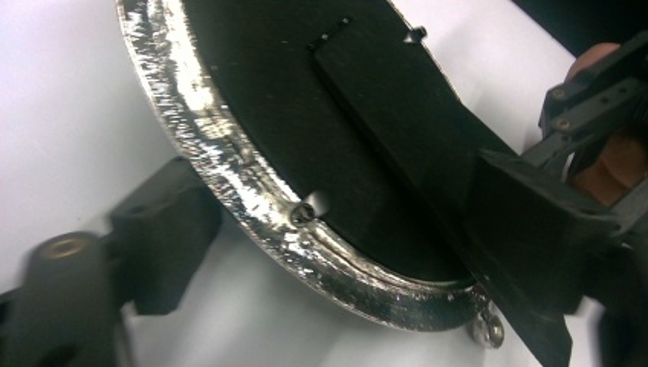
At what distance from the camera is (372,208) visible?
9.1 cm

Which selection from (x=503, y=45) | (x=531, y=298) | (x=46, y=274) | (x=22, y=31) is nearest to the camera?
(x=46, y=274)

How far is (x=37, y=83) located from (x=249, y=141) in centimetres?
7.3

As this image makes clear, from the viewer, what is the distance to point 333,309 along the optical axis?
104mm

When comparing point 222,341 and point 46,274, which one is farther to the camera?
point 222,341

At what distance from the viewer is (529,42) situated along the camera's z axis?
389mm

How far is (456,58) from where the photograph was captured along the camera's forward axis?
0.26m

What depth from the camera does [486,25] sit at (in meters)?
0.35

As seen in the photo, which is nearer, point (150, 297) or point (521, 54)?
point (150, 297)

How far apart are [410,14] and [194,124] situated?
24.0 cm

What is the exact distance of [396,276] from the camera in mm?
87

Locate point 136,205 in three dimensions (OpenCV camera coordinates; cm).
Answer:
(-3.8, 0.5, 6.8)

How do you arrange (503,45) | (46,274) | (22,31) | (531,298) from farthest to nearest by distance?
(503,45), (22,31), (531,298), (46,274)

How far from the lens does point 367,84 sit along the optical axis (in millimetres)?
108

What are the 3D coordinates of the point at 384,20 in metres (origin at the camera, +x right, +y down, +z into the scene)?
(0.025, -0.066, 0.135)

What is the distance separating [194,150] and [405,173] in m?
0.06

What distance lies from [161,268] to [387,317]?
0.181 ft

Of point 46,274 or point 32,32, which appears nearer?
point 46,274

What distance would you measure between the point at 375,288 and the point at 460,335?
0.06 meters

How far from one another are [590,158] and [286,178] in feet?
0.56

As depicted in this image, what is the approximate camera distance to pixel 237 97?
79 millimetres

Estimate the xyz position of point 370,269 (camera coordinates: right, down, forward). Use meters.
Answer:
(0.012, 0.022, 0.084)

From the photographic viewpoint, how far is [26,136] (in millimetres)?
88
